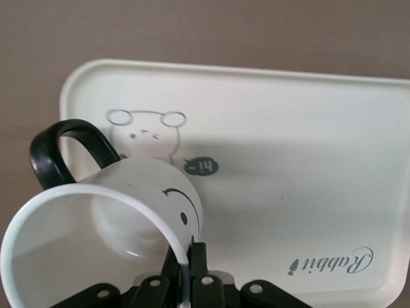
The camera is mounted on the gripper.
Question: closer to camera: the tray @ (302, 156) or the cup @ (114, 223)?
Answer: the cup

Question: For this image, determine the depth of the spot at (225, 120). No need to be exact.
Answer: 234 millimetres

Question: please estimate depth for the spot at (315, 266)
No need to be exact.
Answer: 274 millimetres

Question: please estimate depth for the spot at (118, 13)
No need to be exact.
Answer: 209 millimetres

